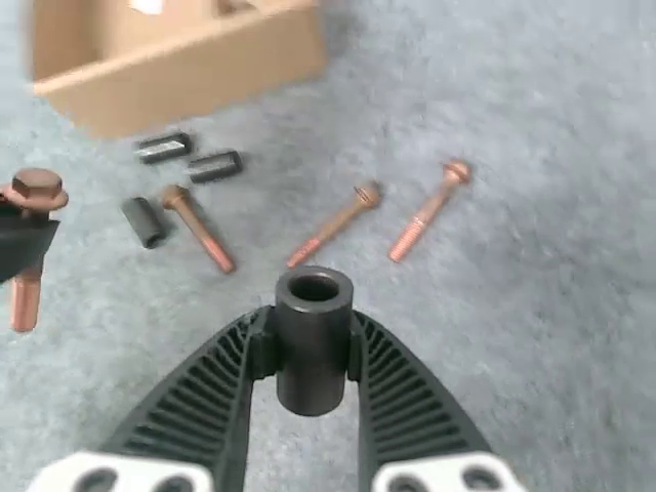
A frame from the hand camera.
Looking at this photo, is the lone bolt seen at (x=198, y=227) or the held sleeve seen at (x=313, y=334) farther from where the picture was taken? The lone bolt.
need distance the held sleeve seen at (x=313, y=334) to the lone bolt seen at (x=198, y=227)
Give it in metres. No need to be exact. 0.22 m.
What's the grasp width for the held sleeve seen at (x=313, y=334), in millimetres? 18 mm.
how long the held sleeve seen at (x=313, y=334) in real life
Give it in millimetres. 42 mm.
